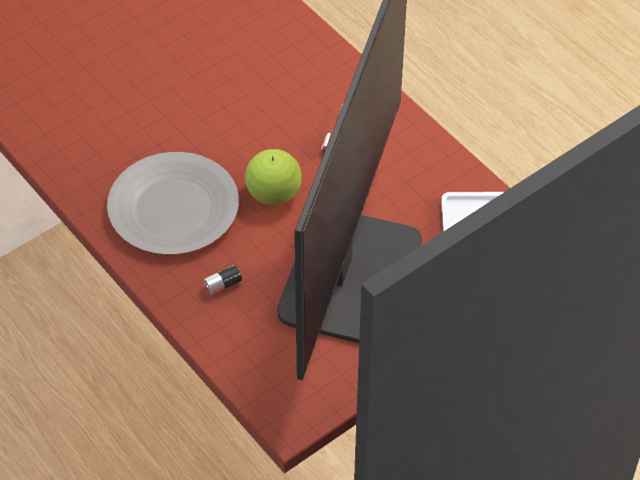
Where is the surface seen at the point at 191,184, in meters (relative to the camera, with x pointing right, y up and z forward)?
(-0.195, 0.084, 2.499)

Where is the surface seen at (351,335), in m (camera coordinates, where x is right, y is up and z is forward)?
(0.044, -0.135, 2.323)

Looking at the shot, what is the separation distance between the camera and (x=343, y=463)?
3075 mm

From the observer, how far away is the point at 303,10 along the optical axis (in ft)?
8.968

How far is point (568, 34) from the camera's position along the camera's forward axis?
12.338ft

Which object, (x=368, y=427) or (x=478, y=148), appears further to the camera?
(x=478, y=148)

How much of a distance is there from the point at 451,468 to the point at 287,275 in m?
0.432

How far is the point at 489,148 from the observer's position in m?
3.550

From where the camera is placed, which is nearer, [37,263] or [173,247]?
[173,247]

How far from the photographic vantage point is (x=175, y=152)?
2520mm

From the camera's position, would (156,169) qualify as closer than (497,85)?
Yes

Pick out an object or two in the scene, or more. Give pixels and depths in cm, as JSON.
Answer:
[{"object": "plate", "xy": [172, 202], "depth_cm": 247.8}]

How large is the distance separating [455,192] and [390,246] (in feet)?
0.467

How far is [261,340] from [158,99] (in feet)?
1.614

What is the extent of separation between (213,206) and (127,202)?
0.129m

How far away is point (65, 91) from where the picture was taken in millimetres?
2621

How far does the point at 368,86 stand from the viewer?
214.1 cm

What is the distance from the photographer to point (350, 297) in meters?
2.364
